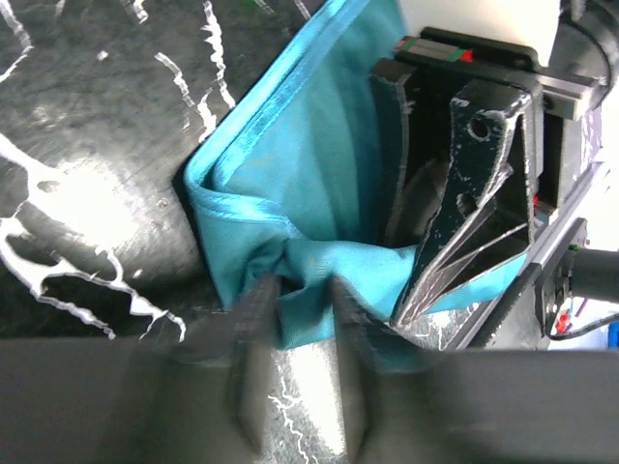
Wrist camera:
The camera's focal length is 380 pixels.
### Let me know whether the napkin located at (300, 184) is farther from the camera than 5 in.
yes

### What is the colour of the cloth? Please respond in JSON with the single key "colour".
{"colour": "teal"}

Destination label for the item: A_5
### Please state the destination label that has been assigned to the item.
A_5

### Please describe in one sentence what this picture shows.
A piece of fabric lies on a surface with a marble-like pattern, with blurred gripper fingers at the bottom edge and another mechanical gripper at the upper right.

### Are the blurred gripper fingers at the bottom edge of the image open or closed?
Partly open

